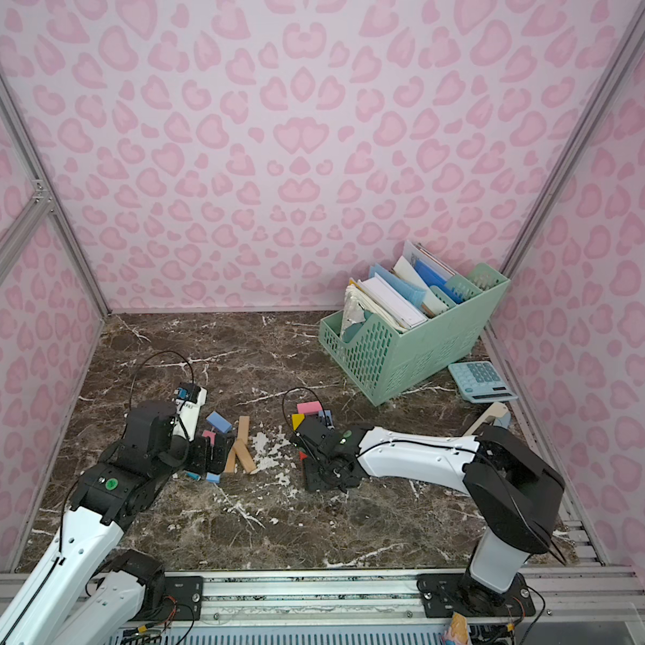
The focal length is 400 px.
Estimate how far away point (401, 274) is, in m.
0.983
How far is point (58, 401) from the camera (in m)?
1.050
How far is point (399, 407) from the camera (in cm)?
102.1
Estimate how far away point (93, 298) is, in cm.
120.8
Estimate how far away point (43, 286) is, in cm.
98.4
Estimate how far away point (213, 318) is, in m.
1.225
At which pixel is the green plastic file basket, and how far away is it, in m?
(385, 363), 0.896 m
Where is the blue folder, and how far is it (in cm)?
(431, 276), 99.5 cm
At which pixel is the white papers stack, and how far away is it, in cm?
(365, 295), 89.7 cm
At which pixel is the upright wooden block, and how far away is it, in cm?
(244, 420), 98.6 cm
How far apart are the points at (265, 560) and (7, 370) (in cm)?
66.9
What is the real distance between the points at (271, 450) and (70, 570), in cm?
54.0
